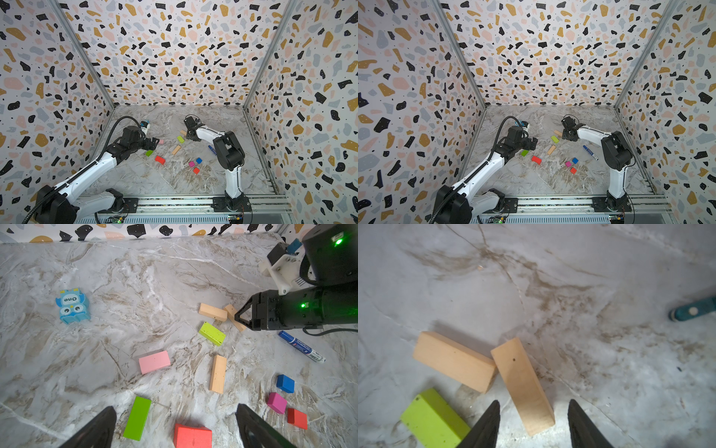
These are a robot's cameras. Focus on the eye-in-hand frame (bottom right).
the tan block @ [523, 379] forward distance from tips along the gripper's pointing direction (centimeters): 1.7
